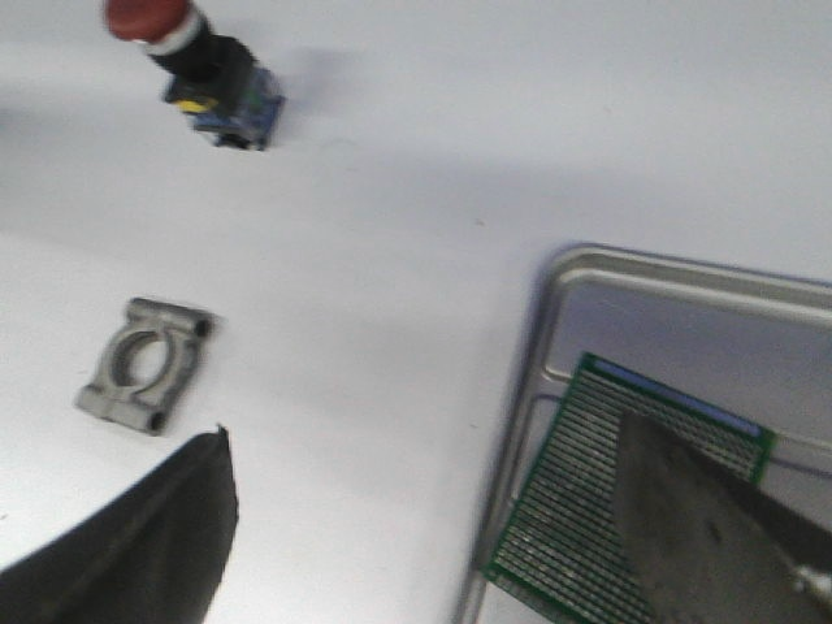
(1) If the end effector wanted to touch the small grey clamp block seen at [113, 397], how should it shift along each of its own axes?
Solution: Move 12.4 centimetres left, 5.7 centimetres down and 12.9 centimetres forward.
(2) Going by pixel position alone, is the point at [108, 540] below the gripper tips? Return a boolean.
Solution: True.
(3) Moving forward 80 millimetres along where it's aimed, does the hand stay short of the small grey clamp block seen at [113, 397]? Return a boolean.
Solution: True
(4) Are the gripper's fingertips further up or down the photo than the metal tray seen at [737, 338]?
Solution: The gripper's fingertips are further down in the photo.
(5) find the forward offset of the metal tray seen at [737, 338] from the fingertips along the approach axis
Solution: Close to 9.5 centimetres.
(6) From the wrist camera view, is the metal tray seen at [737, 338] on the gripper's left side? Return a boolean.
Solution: False
